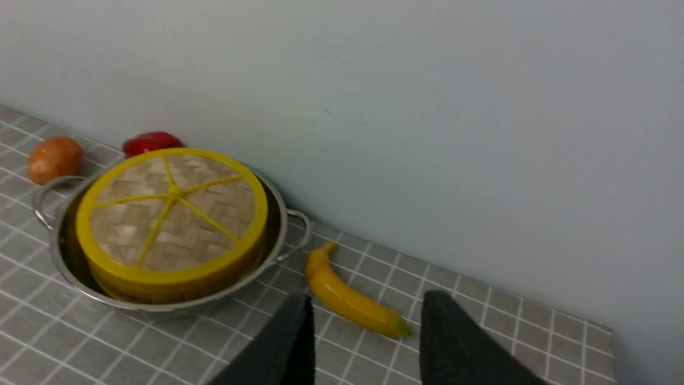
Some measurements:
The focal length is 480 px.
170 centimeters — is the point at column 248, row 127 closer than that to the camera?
Yes

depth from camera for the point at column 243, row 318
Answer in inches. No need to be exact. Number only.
24

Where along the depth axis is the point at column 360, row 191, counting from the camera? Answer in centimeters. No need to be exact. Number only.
70

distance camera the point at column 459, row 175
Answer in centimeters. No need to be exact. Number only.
63

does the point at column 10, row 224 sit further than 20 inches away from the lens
Yes

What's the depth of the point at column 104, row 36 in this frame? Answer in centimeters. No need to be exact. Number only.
66

